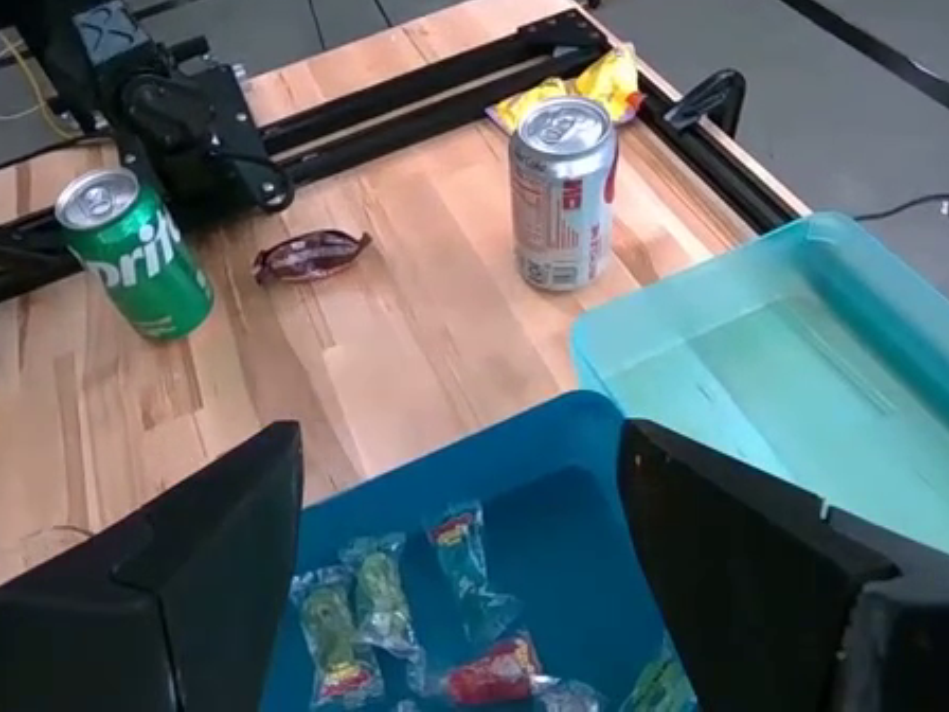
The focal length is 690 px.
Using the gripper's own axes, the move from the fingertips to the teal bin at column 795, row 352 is 23.3 centimeters to the right, 10.7 centimeters down and 30.0 centimeters forward.
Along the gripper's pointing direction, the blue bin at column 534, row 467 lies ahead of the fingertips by 24.8 centimeters.
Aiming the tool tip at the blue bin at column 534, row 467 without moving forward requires 6.4 centimeters to the right and 15.7 centimeters down.
